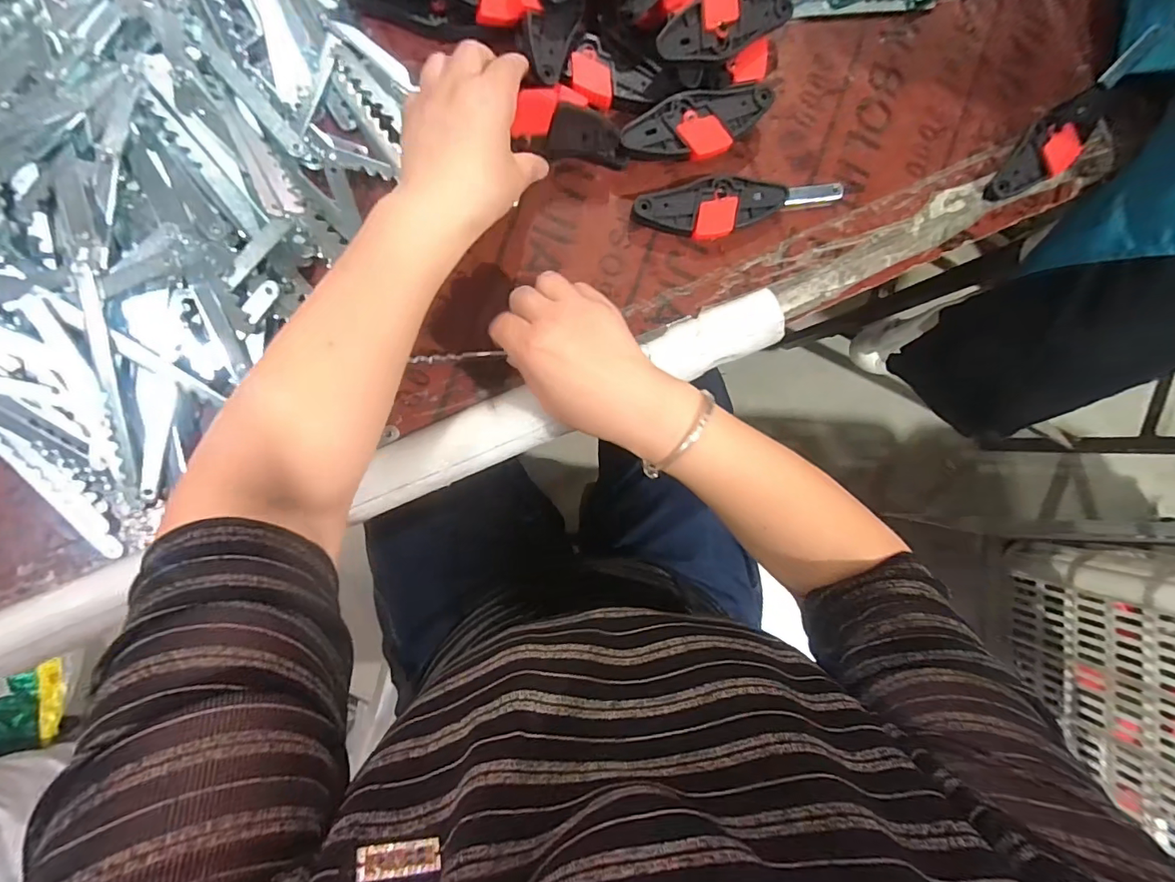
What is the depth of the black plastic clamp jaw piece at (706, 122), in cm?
38.8
